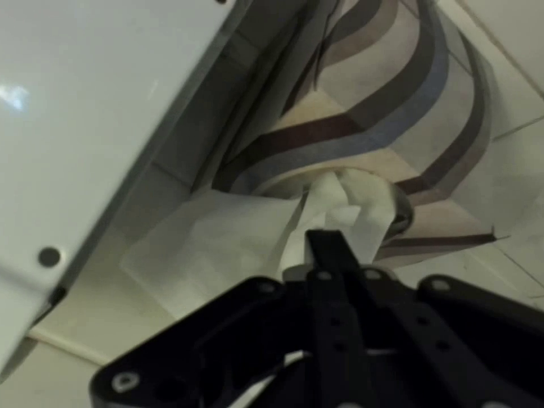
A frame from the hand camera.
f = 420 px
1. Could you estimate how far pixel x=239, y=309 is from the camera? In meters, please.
I'd estimate 0.108 meters.
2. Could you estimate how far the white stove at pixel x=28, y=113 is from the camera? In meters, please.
I'd estimate 0.099 meters.
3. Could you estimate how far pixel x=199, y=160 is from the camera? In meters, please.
I'd estimate 0.261 meters.
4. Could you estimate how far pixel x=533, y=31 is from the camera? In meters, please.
I'd estimate 0.242 meters.
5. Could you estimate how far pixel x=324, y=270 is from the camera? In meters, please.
I'd estimate 0.132 meters.
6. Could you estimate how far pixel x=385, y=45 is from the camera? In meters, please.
I'd estimate 0.190 meters.
